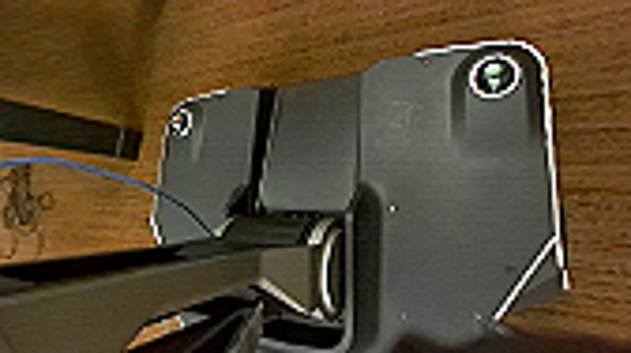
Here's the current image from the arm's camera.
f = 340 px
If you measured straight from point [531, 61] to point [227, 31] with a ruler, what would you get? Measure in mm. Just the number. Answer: 771
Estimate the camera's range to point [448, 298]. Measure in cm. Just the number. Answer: 39.9
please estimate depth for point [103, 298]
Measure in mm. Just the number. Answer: 204
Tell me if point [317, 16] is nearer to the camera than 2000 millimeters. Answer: yes
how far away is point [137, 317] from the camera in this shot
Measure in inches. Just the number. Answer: 8.8
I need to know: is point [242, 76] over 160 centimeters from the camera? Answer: no
